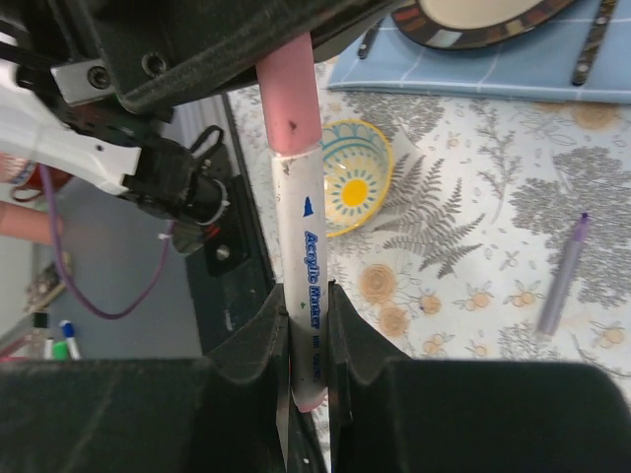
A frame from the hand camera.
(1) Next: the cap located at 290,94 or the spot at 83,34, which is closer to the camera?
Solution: The cap located at 290,94 is nearer.
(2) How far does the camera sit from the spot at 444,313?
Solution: Its depth is about 34.8 centimeters.
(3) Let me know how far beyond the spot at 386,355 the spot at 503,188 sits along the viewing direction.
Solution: Approximately 26.7 centimeters.
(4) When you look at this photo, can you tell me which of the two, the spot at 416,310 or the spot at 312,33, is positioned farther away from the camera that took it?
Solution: the spot at 416,310
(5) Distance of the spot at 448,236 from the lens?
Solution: The depth is 36.3 centimeters.
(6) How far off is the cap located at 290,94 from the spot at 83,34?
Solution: Roughly 6.6 centimeters.
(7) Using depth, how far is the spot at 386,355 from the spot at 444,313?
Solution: Around 28.9 centimeters, point to point.
